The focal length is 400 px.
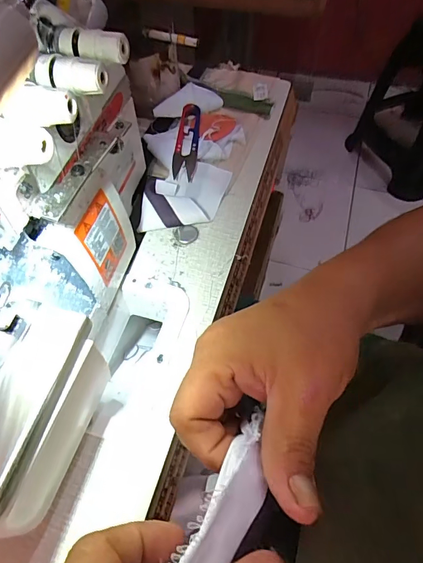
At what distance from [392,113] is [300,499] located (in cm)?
182.4

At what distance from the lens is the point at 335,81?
5.911ft

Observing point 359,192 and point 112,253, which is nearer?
point 112,253

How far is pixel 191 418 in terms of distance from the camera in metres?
0.198

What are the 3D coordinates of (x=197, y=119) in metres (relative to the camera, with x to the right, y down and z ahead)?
(-0.017, -0.195, 0.476)

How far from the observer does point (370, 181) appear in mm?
1474

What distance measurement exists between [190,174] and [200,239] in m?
0.079

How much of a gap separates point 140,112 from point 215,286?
26.1 cm

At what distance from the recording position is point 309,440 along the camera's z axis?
19.5 centimetres

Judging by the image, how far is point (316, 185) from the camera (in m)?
1.501

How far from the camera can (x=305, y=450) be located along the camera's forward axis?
0.193 meters

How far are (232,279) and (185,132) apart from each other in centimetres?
19.4

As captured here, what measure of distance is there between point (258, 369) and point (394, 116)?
1.823 m

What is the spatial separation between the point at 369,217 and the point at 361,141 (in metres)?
0.318

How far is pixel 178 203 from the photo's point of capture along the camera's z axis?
1.286 ft

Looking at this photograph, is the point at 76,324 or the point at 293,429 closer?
the point at 293,429

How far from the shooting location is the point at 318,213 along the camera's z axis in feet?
4.654

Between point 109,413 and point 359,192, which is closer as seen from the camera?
point 109,413

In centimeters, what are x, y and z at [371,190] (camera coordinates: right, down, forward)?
(57.1, -32.6, 146.3)

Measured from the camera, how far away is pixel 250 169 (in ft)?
1.427

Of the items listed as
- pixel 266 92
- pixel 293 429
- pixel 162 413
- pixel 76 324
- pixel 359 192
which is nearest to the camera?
pixel 293 429

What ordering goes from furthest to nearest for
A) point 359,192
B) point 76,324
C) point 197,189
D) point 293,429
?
point 359,192, point 197,189, point 76,324, point 293,429

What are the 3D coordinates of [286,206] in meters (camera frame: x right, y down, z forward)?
(0.259, -0.262, 1.407)
